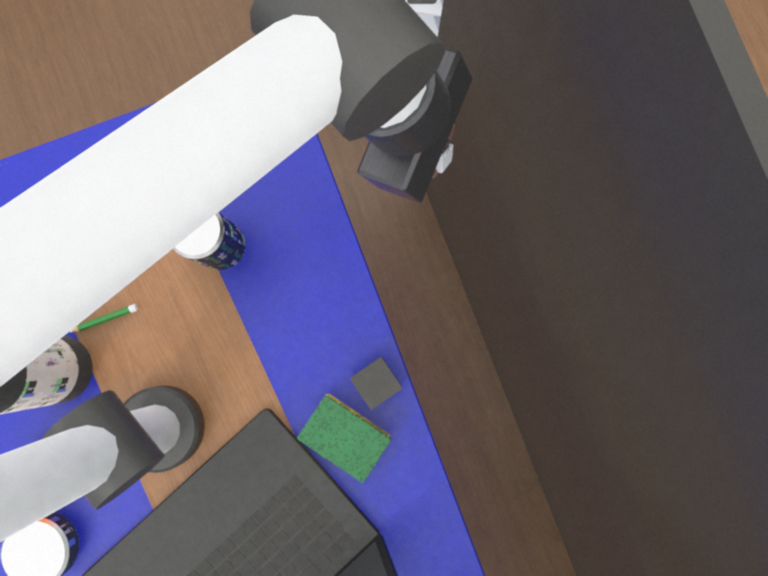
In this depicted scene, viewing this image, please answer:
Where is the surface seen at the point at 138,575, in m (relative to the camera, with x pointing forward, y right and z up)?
(0.815, -0.308, -0.361)

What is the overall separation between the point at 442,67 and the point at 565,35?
148 millimetres

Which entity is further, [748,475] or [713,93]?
[748,475]

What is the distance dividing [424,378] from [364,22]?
57.23 inches

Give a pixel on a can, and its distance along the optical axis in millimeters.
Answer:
(214, 244), 739 millimeters

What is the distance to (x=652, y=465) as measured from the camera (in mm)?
781

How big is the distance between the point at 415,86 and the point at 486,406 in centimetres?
142.8

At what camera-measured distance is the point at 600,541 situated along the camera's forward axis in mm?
1245

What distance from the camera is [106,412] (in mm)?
646

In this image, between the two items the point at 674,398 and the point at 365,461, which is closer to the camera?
the point at 674,398

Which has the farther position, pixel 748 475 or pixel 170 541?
pixel 170 541

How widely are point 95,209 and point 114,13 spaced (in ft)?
6.017

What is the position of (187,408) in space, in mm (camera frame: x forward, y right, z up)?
(810, -245, -150)

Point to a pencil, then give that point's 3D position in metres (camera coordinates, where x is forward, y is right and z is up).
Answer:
[105, 318], at (0.846, -0.363, -0.040)

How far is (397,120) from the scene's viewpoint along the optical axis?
0.451 m

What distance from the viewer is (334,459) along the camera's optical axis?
0.802m

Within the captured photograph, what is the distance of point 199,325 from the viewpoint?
2.800 ft

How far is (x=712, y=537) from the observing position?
26.75 inches

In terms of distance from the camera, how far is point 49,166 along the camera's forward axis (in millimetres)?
874
